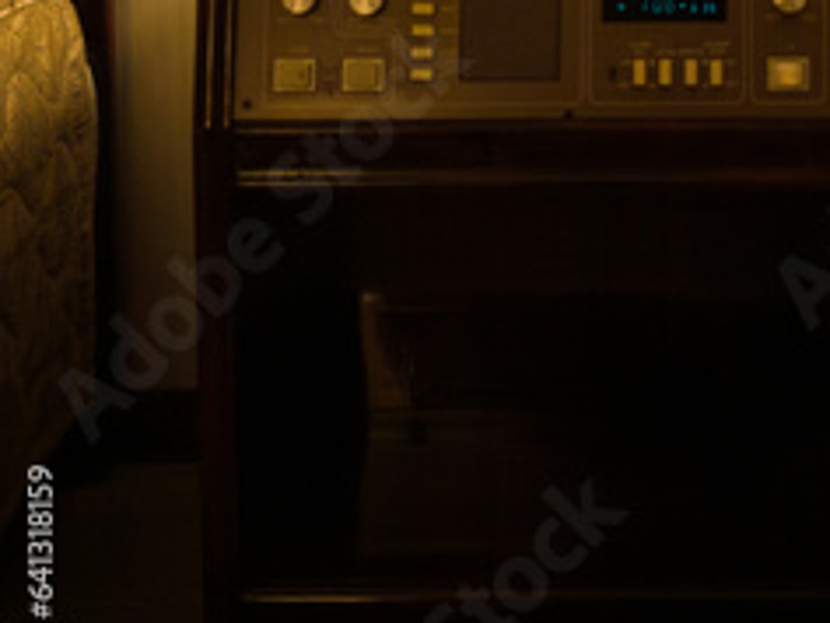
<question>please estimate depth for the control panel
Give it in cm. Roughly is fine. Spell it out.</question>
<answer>one hundred ninety-three centimetres</answer>
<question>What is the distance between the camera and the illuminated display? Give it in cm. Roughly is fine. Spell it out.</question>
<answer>one hundred ninety-three centimetres</answer>
